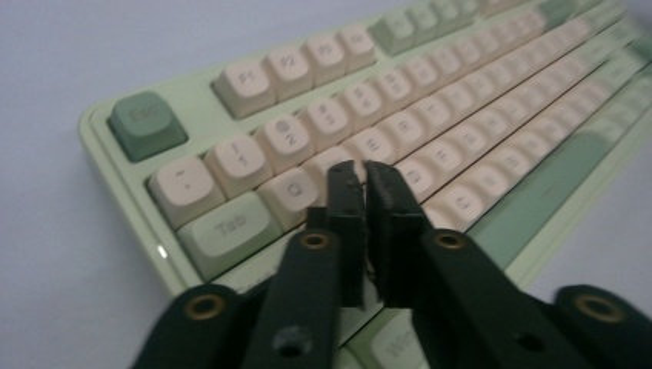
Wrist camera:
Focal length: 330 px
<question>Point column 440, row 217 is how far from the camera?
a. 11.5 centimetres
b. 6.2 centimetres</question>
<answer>a</answer>
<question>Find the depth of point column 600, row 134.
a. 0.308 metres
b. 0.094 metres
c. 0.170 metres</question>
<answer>c</answer>
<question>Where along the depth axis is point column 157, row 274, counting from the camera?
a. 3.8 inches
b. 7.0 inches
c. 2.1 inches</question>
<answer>a</answer>
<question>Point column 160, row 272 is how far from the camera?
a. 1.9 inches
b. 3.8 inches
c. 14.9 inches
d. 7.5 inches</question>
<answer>b</answer>
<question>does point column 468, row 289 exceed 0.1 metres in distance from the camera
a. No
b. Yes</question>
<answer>a</answer>
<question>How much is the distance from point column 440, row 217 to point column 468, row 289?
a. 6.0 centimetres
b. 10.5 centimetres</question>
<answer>a</answer>
